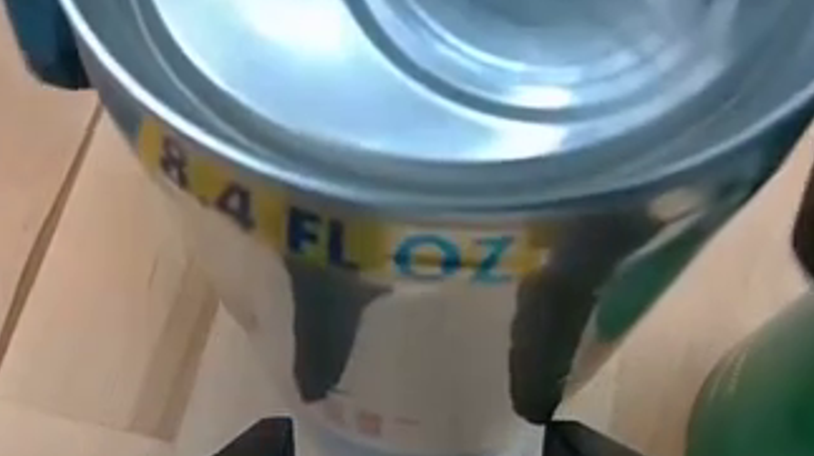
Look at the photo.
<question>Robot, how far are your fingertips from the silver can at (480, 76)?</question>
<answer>Looks like 6.3 centimeters.</answer>
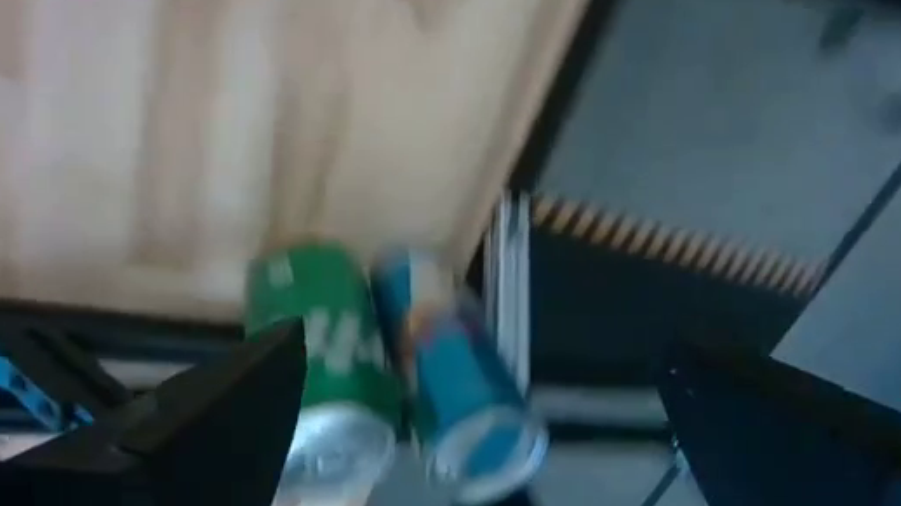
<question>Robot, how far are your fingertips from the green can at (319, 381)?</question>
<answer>Looks like 13.2 centimeters.</answer>
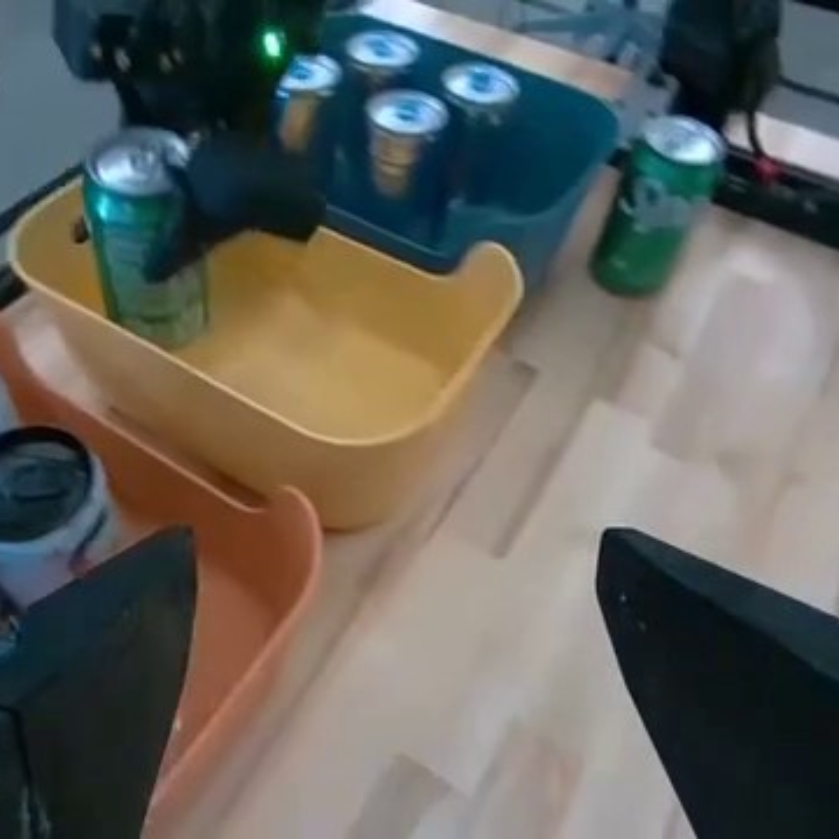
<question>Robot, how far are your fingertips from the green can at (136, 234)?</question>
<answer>Looks like 32.9 centimeters.</answer>
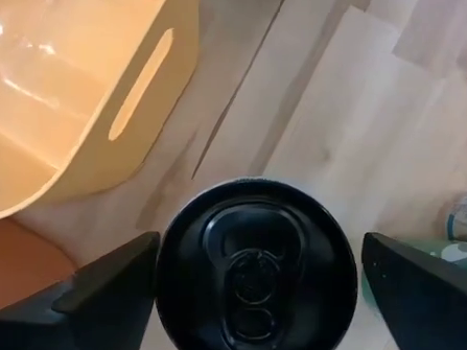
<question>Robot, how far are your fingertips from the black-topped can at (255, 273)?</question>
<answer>Looks like 2.0 centimeters.</answer>
